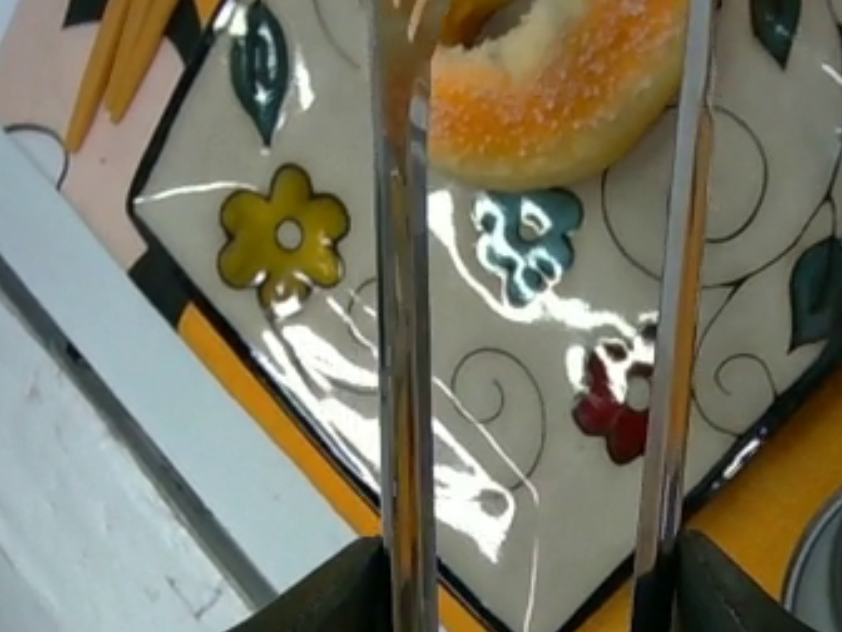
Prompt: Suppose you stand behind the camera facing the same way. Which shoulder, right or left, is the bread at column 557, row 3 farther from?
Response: Left

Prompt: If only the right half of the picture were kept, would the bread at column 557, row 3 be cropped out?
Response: No

